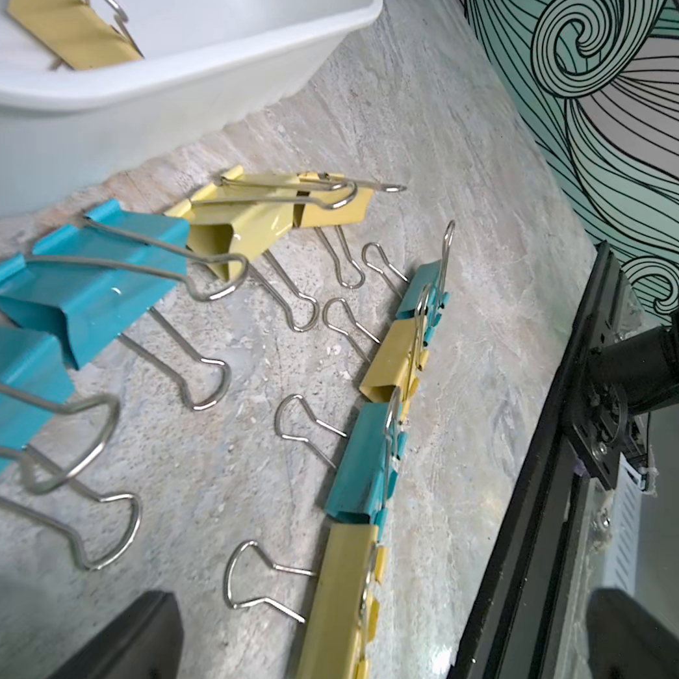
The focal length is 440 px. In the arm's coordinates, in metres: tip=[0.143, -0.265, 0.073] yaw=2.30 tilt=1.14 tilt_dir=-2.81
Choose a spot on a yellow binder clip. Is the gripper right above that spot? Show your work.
Yellow binder clip: at (340, 631)
Where the gripper would land: (245, 620)
Gap right in the picture ~ 0.026 m
Gap up in the picture ~ -0.003 m
Picture right, in the arm's axes = (cos(yaw), sin(yaw)) = (cos(2.30), sin(2.30)) = (-0.666, 0.746)
Picture up, in the arm's axes = (-sin(yaw), cos(yaw)) = (-0.746, -0.666)
Move = gap right * picture right + gap up * picture up = 0.026 * (-0.666, 0.746) + (-0.003) * (-0.746, -0.666) = (-0.015, 0.021) m
Goal = tip + move = (0.143, -0.265) + (-0.015, 0.021) = (0.128, -0.244) m
Distance to move = sqrt((-0.015)**2 + 0.021**2) = 0.026 m
Lined up (within 0.02 m)? 0.026 >= 0.02, so no
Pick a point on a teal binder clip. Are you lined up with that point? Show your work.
Teal binder clip: at (93, 277)
Where the gripper would land: (245, 620)
Gap right in the picture ~ -0.070 m
Gap up in the picture ~ 0.076 m
Picture right, in the arm's axes = (cos(yaw), sin(yaw)) = (cos(2.30), sin(2.30)) = (-0.666, 0.746)
Picture up, in the arm's axes = (-sin(yaw), cos(yaw)) = (-0.746, -0.666)
Move = gap right * picture right + gap up * picture up = -0.070 * (-0.666, 0.746) + 0.076 * (-0.746, -0.666) = (-0.010, -0.103) m
Goal = tip + move = (0.143, -0.265) + (-0.010, -0.103) = (0.133, -0.368) m
Distance to move = sqrt((-0.010)**2 + (-0.103)**2) = 0.103 m
Lined up (within 0.02 m)? 0.103 >= 0.02, so no
